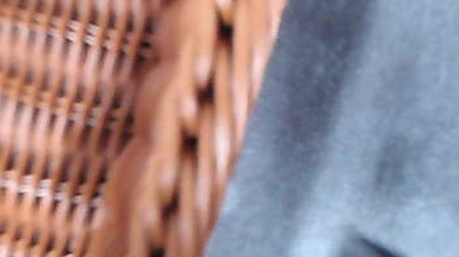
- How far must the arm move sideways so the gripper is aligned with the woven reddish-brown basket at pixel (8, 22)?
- left 4.5 cm
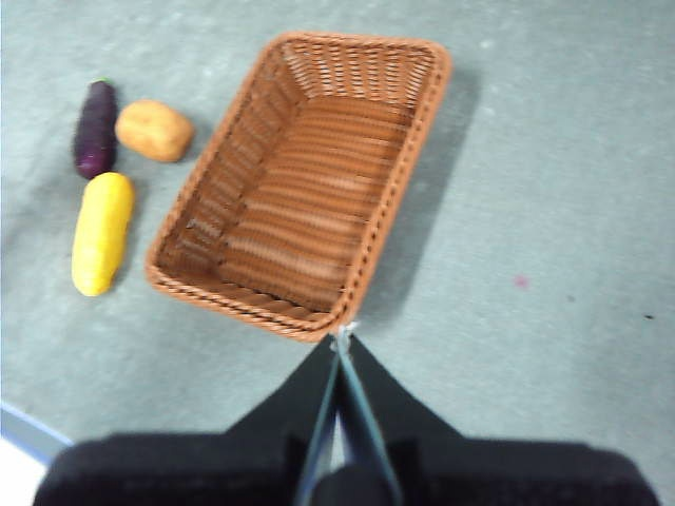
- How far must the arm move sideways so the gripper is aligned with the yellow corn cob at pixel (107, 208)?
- left 24.0 cm
